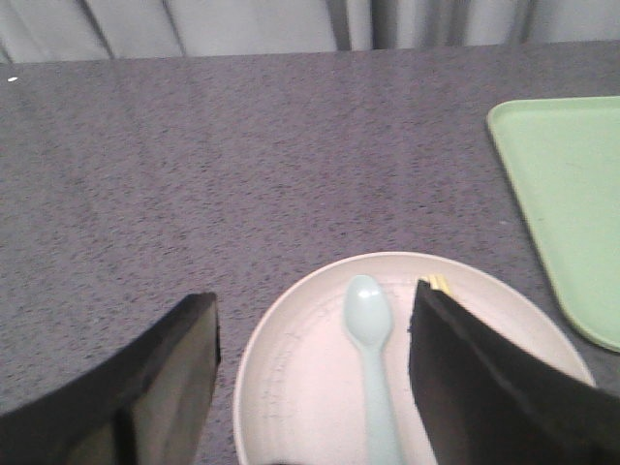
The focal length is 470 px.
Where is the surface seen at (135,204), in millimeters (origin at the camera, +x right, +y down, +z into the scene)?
(-156, -5, 424)

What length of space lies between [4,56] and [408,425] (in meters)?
0.657

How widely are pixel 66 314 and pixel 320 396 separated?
0.641 ft

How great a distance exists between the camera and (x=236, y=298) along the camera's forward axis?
35.0cm

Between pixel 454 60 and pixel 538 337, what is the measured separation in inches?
14.46

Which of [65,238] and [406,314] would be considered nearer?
[406,314]

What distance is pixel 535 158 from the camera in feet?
1.394

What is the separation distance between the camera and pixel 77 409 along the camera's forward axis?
6.7 cm

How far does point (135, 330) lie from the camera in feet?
1.102

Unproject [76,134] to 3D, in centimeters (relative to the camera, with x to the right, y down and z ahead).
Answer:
(-24.8, -8.1, 50.7)

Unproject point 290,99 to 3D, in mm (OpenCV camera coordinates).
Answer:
(-23, -123, 525)

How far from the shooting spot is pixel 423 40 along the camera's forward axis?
1.952ft

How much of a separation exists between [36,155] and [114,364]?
48.0 centimetres

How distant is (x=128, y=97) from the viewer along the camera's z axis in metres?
0.549

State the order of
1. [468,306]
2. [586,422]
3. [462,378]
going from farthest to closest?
[468,306]
[462,378]
[586,422]

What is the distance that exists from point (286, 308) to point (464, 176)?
0.205 meters

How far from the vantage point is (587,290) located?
32.9 centimetres

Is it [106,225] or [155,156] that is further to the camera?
[155,156]

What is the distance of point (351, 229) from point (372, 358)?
116mm

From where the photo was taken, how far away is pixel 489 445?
0.256 feet

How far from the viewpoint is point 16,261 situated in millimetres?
388

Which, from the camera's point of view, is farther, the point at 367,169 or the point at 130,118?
the point at 130,118

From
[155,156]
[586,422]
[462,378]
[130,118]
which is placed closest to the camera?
[586,422]
